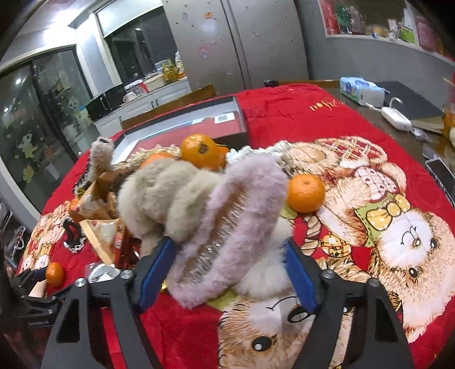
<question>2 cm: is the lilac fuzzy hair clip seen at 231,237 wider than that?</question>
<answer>Yes.</answer>
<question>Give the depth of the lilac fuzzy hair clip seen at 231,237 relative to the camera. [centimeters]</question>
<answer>9.7 cm or so.</answer>
